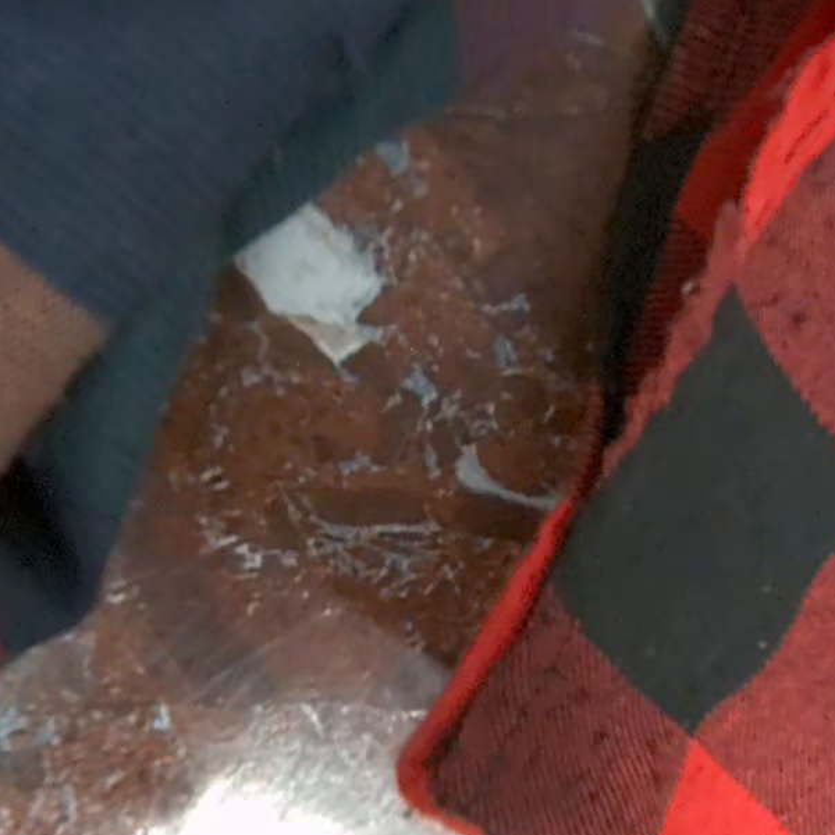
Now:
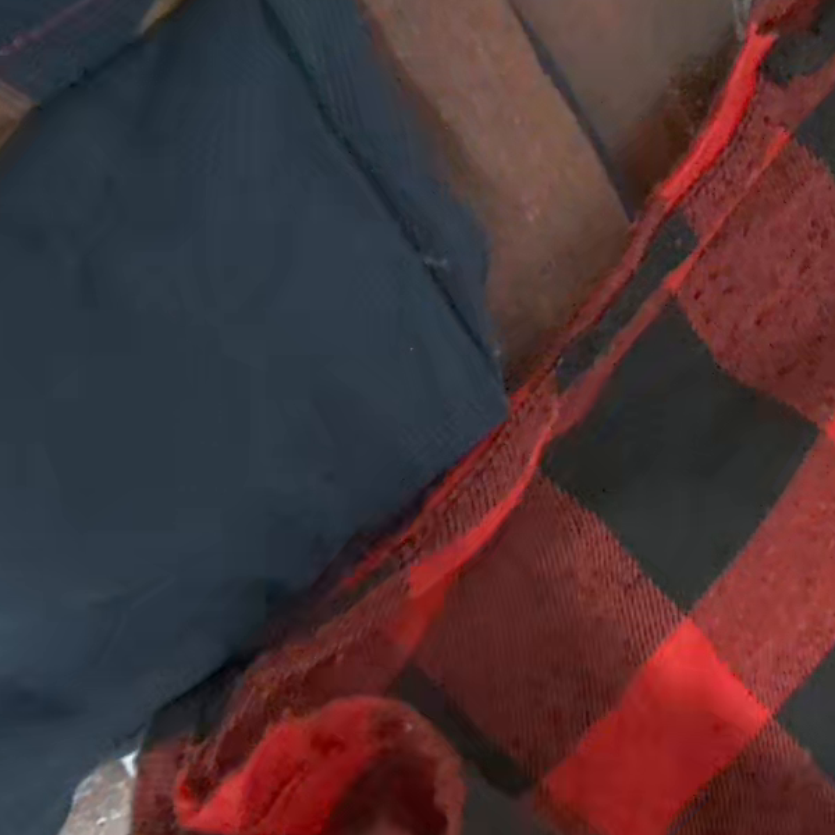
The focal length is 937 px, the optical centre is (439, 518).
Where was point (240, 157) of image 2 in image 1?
out of view
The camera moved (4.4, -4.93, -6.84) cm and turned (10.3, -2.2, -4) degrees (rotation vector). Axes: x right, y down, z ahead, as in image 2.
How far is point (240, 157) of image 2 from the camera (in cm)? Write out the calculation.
Match in image 1: out of view, so can't triangulate
Estimated depth ≈ 12.8 cm
